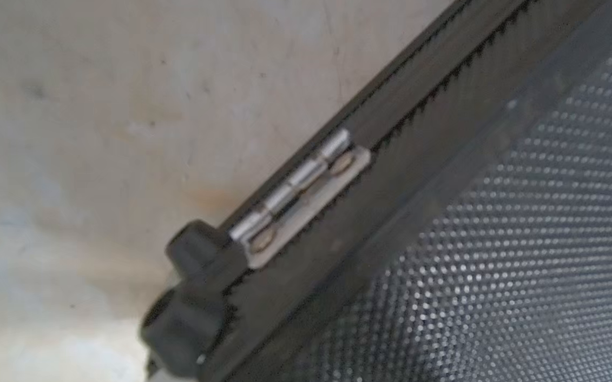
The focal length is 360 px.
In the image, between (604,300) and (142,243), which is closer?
(604,300)

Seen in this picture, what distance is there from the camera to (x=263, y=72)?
0.341 feet

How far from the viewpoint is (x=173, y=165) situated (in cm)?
10.4

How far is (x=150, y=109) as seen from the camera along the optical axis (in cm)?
10.0

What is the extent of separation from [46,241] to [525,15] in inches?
4.68

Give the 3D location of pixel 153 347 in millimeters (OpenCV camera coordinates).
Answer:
(-25, 25, 62)

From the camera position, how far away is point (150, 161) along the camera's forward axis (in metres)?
0.103

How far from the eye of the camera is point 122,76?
0.320ft

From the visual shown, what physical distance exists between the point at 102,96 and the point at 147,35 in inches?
0.67

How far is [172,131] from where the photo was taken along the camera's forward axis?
102 mm

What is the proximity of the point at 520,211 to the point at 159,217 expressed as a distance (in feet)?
0.296

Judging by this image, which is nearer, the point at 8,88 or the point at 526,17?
the point at 526,17

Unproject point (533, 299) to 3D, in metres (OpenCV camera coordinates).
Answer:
(0.049, 0.021, 0.069)

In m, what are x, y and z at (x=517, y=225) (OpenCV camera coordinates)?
(0.040, 0.006, 0.064)

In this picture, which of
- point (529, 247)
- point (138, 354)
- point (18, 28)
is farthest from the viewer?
point (138, 354)

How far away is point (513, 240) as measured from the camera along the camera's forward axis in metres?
0.064

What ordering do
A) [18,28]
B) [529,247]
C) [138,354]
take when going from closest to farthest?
[529,247], [18,28], [138,354]

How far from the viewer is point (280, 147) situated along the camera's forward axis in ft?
0.359

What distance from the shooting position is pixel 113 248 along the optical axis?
0.106 meters

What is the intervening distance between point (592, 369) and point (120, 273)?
131mm

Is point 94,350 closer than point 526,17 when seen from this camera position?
No
